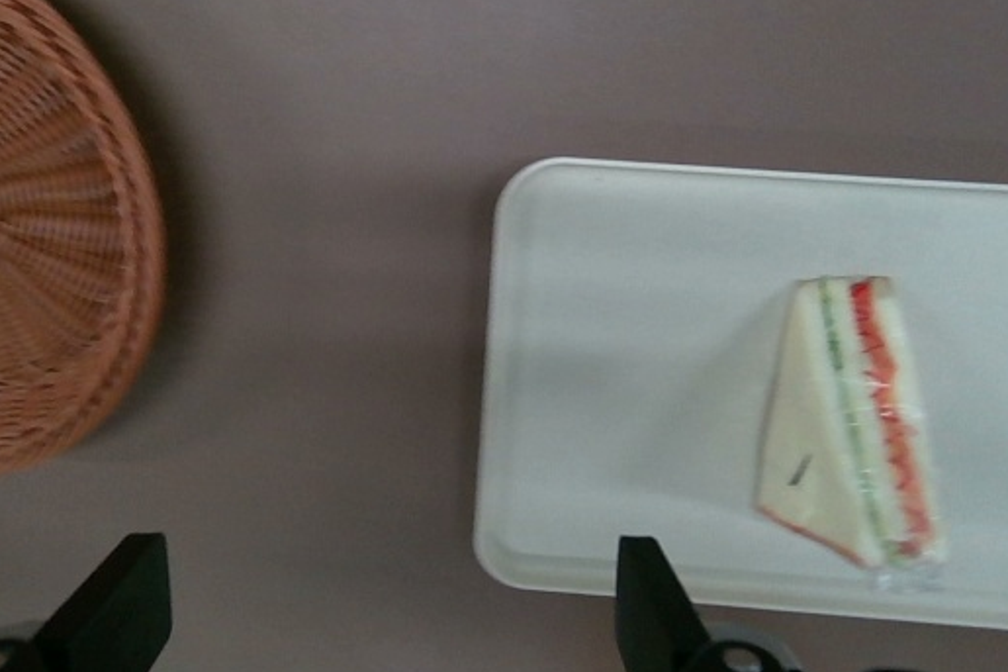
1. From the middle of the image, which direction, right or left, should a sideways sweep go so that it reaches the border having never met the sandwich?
left
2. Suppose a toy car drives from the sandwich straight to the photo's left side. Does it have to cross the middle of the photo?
yes
